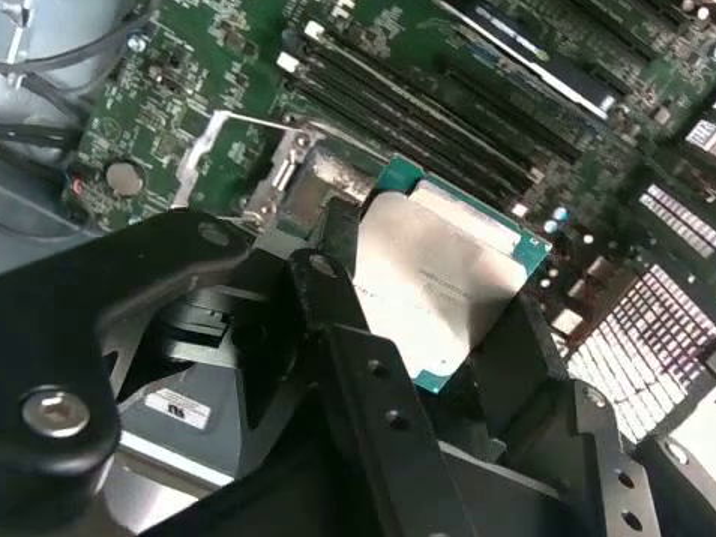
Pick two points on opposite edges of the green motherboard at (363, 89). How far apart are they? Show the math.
True span ≈ 33.4 cm
Edges: (105, 89), (712, 89)
Span in the image = 712 - 105 = 607 px
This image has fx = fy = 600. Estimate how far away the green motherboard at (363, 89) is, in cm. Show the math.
Distance = focal length × true span / span in the image = 600 × 33.4 / 607 = 33.0 cm
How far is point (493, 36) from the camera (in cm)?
24.7
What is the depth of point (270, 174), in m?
0.336
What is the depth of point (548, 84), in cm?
25.7
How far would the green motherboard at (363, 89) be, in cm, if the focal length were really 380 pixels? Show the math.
Distance = focal length × true span / span in the image = 380 × 33.4 / 607 = 20.9 cm
